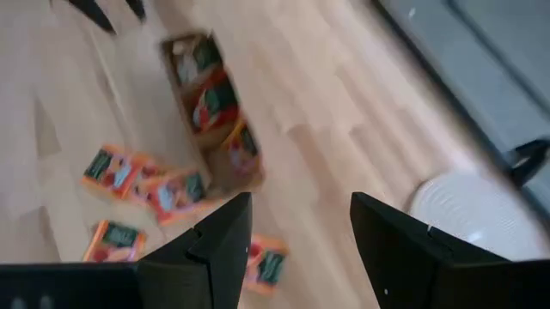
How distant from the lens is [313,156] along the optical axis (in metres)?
0.433

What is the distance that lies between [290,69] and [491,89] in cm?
165.9

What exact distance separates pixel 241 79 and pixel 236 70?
0.019 metres

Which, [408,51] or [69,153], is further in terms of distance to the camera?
[408,51]

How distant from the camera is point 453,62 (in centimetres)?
164.0

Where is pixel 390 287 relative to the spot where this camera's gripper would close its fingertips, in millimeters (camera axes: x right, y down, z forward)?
(20, 18, -32)

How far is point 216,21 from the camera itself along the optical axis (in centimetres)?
50.6

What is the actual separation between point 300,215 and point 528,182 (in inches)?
13.85

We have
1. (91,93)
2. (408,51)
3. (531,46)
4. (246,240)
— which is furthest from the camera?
(531,46)

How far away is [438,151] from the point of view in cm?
45.2

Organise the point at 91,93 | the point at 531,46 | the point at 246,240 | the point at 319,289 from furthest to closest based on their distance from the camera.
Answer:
1. the point at 531,46
2. the point at 91,93
3. the point at 319,289
4. the point at 246,240

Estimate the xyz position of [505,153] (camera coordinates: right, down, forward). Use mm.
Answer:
(364, -3, 446)

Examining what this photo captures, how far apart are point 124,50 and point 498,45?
6.890 ft

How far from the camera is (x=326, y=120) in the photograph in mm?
455

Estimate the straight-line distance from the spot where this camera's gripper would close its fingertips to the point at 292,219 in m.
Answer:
0.299

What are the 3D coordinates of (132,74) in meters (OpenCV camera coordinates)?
(-0.245, -0.134, 0.458)

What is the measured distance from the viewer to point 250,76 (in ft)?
1.548

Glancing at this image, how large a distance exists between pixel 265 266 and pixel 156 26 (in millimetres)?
447

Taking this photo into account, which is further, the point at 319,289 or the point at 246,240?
the point at 319,289

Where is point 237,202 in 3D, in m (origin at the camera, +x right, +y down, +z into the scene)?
(-0.014, 0.016, 0.093)

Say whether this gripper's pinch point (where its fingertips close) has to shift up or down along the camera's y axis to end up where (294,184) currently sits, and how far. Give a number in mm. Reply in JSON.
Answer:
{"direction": "down", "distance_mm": 26}

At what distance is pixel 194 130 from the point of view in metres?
0.415

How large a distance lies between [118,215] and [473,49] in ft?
6.719

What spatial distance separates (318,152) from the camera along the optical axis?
43.6 centimetres

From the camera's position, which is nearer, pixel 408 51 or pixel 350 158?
pixel 350 158

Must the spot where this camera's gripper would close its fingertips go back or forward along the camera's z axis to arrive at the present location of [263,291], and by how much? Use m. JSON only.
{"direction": "forward", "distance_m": 0.253}

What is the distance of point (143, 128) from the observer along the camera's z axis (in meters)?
0.428
